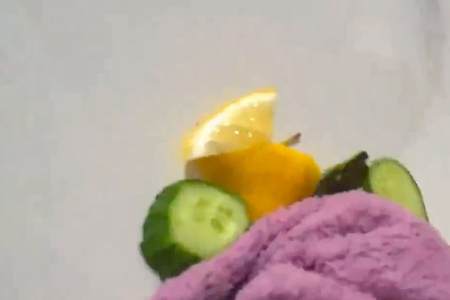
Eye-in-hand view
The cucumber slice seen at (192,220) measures 0.028 meters across.
